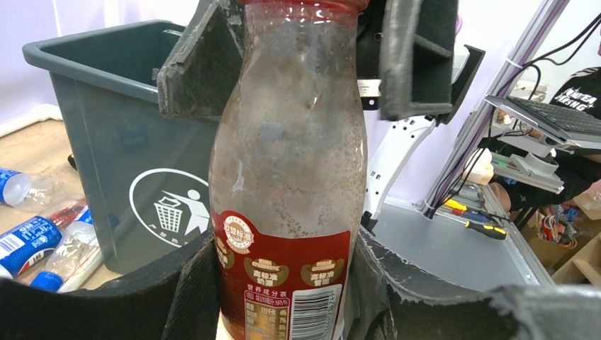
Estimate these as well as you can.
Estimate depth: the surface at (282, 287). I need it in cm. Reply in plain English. The surface at (282, 287) sits about 10.1 centimetres away.
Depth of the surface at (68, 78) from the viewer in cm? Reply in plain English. About 28.6 centimetres.
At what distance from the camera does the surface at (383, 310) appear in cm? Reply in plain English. The depth is 7.4 centimetres.
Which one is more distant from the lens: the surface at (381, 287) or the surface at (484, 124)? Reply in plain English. The surface at (484, 124) sits farther back.
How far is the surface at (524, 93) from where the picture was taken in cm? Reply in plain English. About 67.7 centimetres from the camera.
